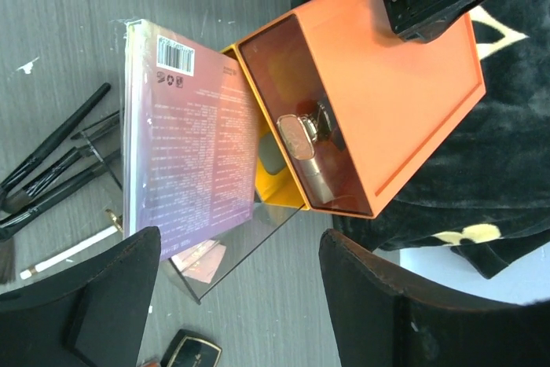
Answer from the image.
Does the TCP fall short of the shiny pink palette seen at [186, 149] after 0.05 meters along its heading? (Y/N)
Y
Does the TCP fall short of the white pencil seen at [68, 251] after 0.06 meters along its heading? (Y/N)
Y
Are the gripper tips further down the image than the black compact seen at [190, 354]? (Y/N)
N.
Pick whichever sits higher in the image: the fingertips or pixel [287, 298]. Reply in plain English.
The fingertips are higher in the image.
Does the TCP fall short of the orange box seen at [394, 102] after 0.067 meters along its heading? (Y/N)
Y
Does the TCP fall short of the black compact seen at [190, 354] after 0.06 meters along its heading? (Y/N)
N
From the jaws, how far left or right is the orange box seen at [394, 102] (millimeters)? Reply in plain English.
The off-center distance of the orange box seen at [394, 102] from the gripper centerline is 127 millimeters right.
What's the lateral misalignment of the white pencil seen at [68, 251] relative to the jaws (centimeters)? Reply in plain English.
The left-right offset of the white pencil seen at [68, 251] with respect to the end effector is 17.2 centimeters left.
